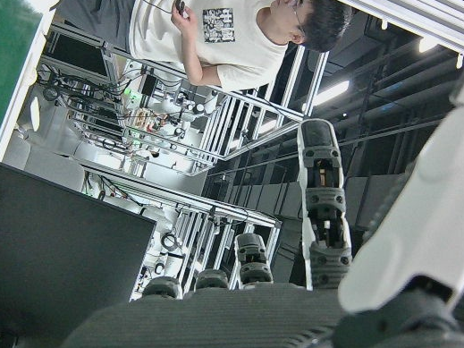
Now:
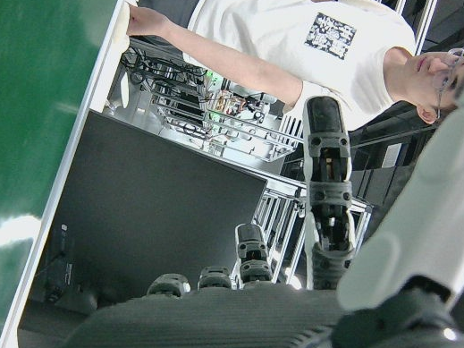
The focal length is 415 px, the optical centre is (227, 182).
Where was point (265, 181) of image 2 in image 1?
[155, 222]
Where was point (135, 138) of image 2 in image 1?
[35, 185]
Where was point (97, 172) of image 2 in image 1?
out of view
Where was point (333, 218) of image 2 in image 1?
moved
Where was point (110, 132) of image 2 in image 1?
[11, 180]
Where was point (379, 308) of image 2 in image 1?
on the gripper
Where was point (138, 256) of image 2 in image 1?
[40, 291]
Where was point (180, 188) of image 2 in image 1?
[78, 229]
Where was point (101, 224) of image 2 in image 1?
[3, 264]
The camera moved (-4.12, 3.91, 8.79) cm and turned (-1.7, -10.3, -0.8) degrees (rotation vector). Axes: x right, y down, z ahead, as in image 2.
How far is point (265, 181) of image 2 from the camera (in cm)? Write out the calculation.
In image 1: (155, 222)
Lens distortion: small
With the camera's turn undone = (155, 222) rotated by (1.7, 10.3, 0.8) degrees = (230, 209)
Disparity in x = 230 - 265 = -35 px
Pixels from centre = 230 - 227 = 3 px
Depth = (focal length * move right - pixels from centre * move ahead) / disparity = (415 * (-4.12) - 3 * 8.79) / (-35) = (-1709.8 - 26.37) / (-35) = -1736.17 / (-35) = 49.6 cm
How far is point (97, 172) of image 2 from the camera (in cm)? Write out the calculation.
In image 1: out of view, so can't triangulate
Depth by eye: about 53.5 cm
